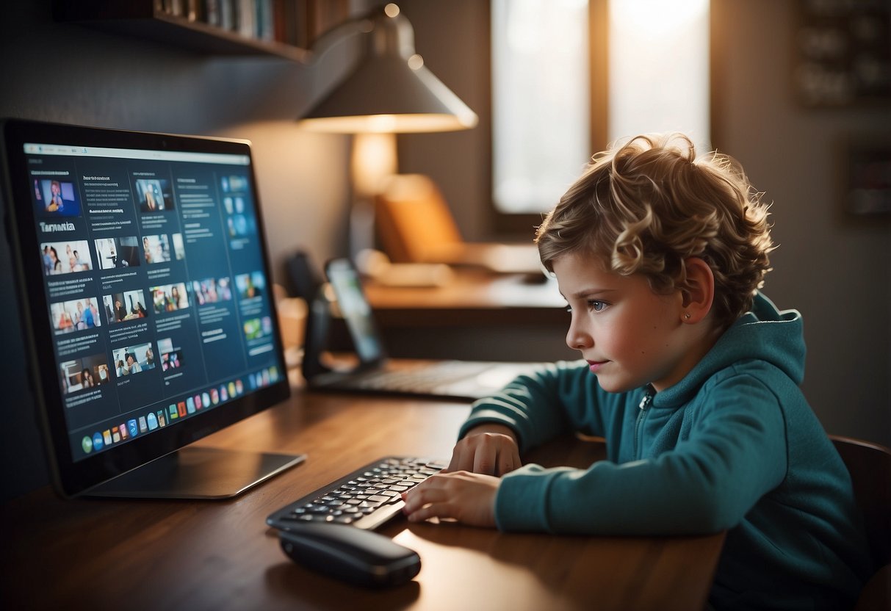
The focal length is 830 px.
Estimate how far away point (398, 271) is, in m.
3.002
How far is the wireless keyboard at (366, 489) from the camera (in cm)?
95.8
